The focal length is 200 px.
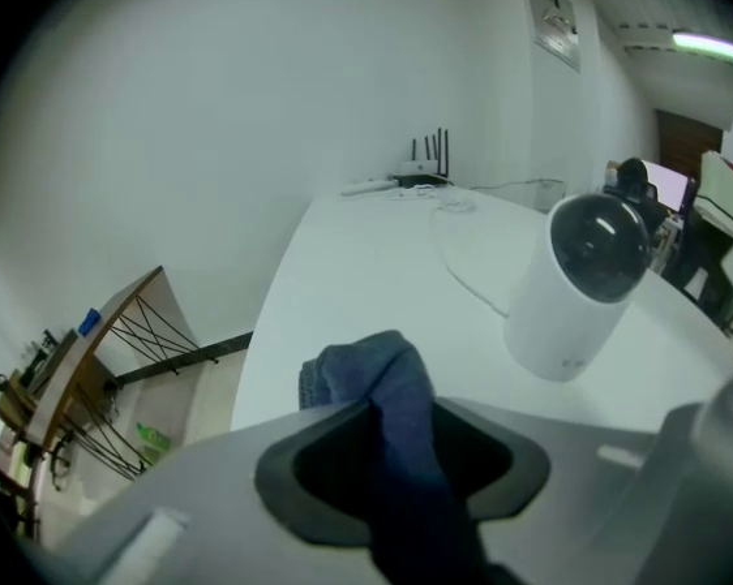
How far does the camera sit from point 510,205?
0.420 meters

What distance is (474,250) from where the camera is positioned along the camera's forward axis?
0.821 feet

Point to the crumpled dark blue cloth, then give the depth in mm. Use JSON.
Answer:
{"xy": [388, 379], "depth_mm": 107}

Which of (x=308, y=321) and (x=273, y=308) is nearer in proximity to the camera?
(x=308, y=321)

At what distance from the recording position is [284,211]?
2.850 ft

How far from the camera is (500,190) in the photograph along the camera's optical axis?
0.876 metres

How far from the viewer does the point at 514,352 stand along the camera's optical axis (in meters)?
0.115

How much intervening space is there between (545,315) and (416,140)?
104.8cm

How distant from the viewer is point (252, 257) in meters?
0.939

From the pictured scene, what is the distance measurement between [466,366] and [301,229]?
1.521ft

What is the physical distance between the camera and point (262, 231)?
2.911 ft

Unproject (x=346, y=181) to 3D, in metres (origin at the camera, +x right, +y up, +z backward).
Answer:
(-0.104, 0.521, -0.863)

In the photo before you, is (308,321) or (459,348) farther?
(308,321)

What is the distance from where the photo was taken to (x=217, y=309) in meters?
1.022

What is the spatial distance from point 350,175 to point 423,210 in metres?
0.583

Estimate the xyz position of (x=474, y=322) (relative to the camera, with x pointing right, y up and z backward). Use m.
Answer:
(0.093, -0.026, -0.152)

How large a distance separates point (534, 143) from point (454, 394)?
1263 millimetres

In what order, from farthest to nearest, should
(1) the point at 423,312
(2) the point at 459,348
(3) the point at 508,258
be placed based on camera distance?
(3) the point at 508,258 > (1) the point at 423,312 > (2) the point at 459,348
